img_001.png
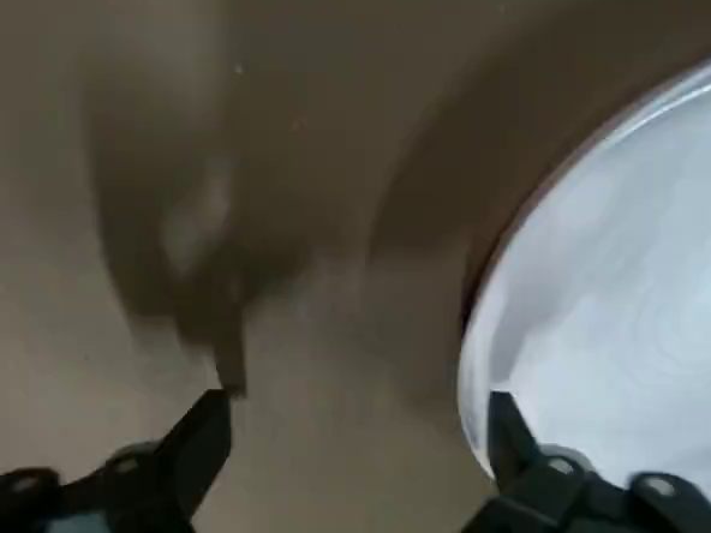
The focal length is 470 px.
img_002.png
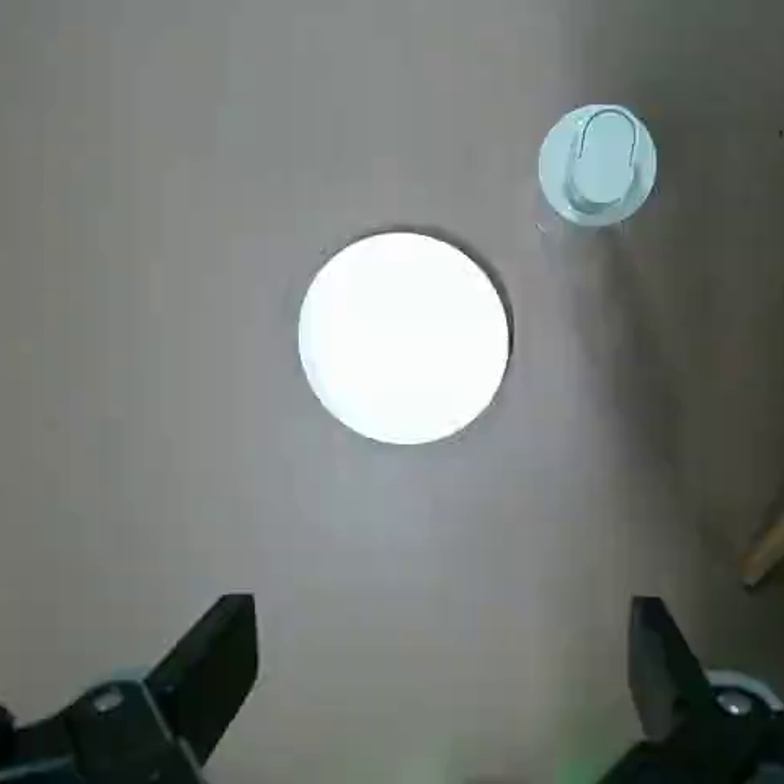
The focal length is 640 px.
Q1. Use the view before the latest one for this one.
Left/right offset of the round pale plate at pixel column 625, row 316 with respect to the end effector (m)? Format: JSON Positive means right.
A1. {"right_m": 0.084}

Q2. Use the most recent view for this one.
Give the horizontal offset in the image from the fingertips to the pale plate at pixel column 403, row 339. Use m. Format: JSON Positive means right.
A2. {"right_m": -0.066}

